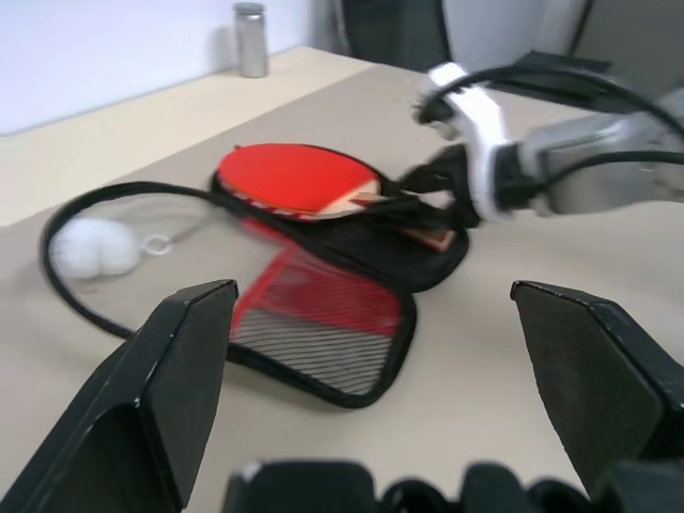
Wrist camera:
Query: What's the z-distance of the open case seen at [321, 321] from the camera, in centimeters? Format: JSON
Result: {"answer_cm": 31.7}
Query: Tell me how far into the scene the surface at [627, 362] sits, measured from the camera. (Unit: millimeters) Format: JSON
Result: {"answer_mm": 64}
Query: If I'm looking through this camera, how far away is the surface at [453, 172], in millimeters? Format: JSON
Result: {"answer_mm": 322}
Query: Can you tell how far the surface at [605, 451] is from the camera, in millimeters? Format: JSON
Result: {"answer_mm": 68}
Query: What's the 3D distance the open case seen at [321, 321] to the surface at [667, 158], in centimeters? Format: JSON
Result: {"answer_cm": 24.1}
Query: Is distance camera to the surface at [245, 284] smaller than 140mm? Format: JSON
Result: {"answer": false}
